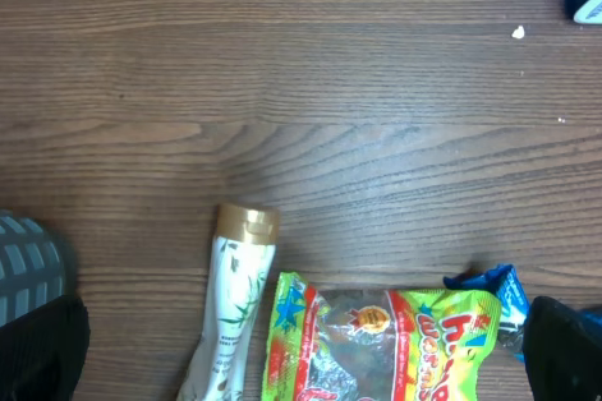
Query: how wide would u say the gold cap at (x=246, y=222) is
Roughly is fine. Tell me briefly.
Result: The real-world width of the gold cap at (x=246, y=222) is close to 27 millimeters.
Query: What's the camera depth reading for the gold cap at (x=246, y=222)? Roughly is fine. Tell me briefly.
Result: The gold cap at (x=246, y=222) lies at roughly 302 millimeters from the camera.
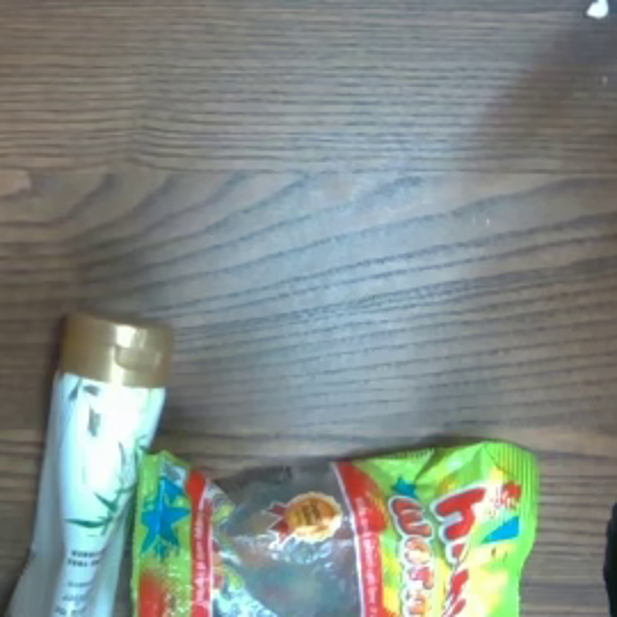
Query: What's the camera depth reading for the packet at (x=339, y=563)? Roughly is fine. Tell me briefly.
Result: The packet at (x=339, y=563) lies at roughly 305 millimeters from the camera.
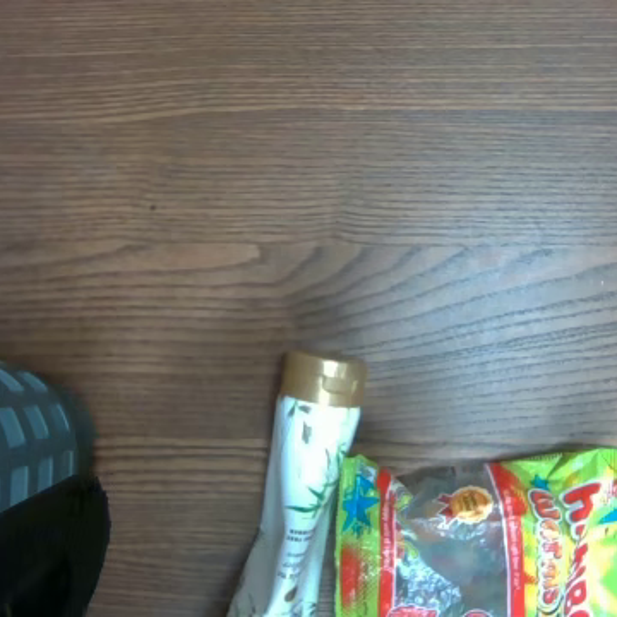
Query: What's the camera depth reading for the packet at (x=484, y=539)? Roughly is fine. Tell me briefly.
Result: The packet at (x=484, y=539) lies at roughly 305 millimeters from the camera.
